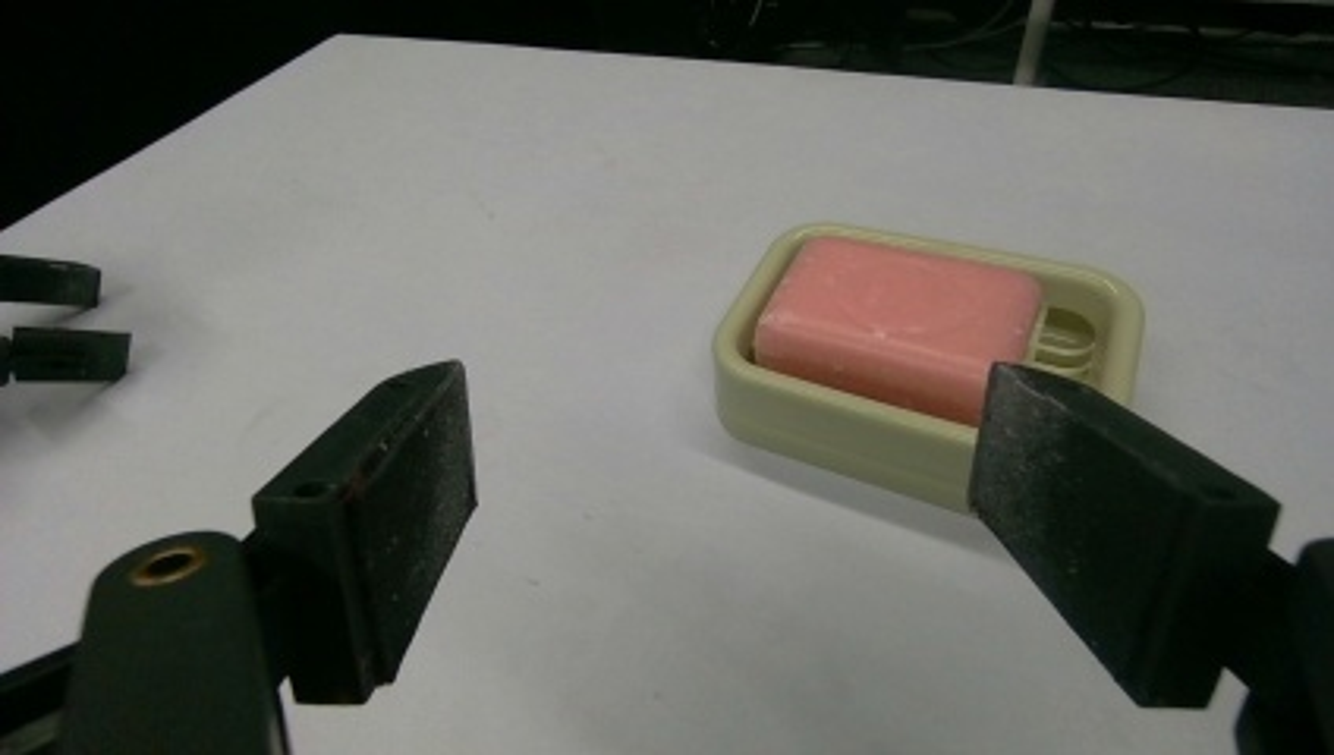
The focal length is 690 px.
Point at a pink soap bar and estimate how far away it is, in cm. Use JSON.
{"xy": [891, 322], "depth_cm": 20.3}
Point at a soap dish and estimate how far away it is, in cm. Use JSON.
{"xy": [882, 445], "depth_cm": 20.4}
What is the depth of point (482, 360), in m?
0.289
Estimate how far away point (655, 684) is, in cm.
19.0
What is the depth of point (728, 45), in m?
1.855
